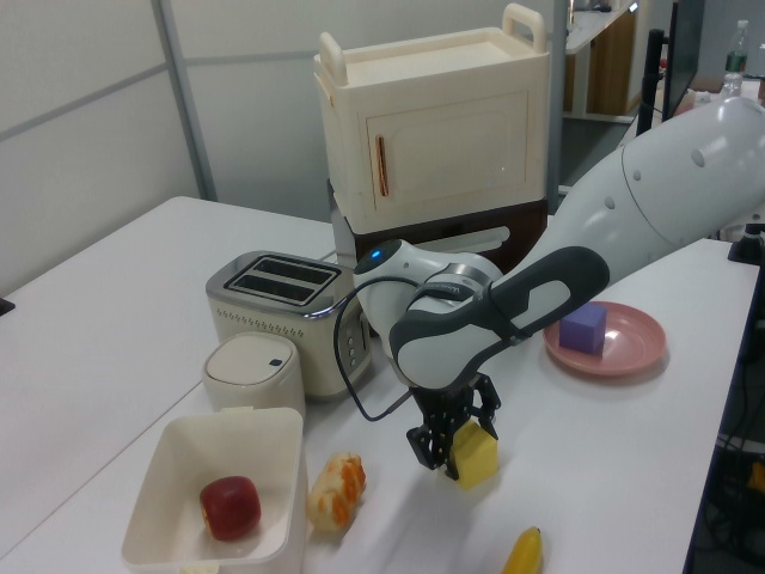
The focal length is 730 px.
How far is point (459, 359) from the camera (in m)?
0.74
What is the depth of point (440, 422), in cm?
95.8
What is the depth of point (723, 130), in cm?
58.4
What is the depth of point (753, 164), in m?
0.58
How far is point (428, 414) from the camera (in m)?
0.95
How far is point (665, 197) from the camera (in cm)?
61.5
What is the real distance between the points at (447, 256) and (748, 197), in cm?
33.0
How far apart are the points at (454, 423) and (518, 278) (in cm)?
33.8
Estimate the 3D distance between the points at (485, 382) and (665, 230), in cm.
41.4
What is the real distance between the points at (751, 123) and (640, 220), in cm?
11.4
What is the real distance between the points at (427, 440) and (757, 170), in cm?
53.0
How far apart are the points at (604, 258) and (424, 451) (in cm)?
40.7
